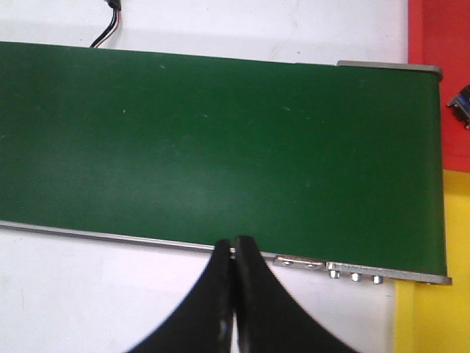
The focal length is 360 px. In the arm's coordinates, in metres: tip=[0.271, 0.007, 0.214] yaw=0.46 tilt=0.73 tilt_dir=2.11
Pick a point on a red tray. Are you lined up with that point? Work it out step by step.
Red tray: pixel (438, 22)
Going straight down, the gripper lands at: (254, 287)
Error right in the picture: about 0.194 m
Error up in the picture: about 0.256 m
Picture right, in the arm's axes = (cos(yaw), sin(yaw)) = (cos(0.46), sin(0.46)) = (0.896, 0.444)
Picture up, in the arm's axes = (-sin(yaw), cos(yaw)) = (-0.444, 0.896)
Move = error right * picture right + error up * picture up = 0.194 * (0.896, 0.444) + 0.256 * (-0.444, 0.896) = (0.060, 0.316) m
Goal = tip + move = (0.271, 0.007) + (0.060, 0.316) = (0.331, 0.323) m
Length of the move = sqrt(0.060^2 + 0.316^2) = 0.322 m
Lined up (within 0.02 m)? 0.322 >= 0.02, so no
